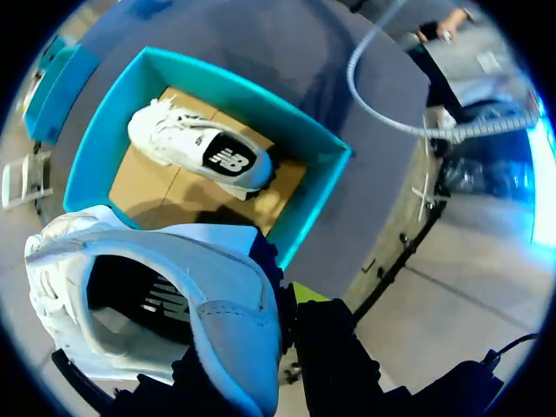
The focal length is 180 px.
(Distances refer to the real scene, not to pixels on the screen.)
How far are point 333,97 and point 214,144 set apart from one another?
279 millimetres

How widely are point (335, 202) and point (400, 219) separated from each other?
1323mm

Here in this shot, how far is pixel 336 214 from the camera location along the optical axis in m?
0.367

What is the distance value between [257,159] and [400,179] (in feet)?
1.263

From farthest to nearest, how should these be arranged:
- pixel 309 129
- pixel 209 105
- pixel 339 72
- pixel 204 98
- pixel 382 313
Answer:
pixel 382 313 > pixel 339 72 > pixel 209 105 > pixel 204 98 > pixel 309 129

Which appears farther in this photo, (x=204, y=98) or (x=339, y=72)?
(x=339, y=72)

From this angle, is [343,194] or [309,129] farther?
[343,194]

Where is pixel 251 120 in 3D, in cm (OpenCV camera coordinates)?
(-4.2, -15.6, 28.0)

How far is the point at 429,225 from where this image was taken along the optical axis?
1386 mm

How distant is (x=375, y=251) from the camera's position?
50.66 inches

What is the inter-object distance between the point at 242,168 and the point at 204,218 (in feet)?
0.400

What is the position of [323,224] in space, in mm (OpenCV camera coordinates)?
(96, 24, 365)

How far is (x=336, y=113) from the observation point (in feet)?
1.129

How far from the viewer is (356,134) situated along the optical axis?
35.6 centimetres

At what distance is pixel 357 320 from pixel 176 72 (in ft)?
5.629

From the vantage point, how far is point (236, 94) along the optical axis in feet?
0.697

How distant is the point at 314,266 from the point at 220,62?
19.65 inches

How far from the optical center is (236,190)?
31.0cm

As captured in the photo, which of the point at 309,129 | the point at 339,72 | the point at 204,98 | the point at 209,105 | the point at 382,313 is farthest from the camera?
the point at 382,313

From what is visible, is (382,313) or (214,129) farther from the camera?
(382,313)

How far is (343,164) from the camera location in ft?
0.694

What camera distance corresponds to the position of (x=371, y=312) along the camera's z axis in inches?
45.30

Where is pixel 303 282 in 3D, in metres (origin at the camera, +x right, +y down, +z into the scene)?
(0.058, 0.150, 0.373)
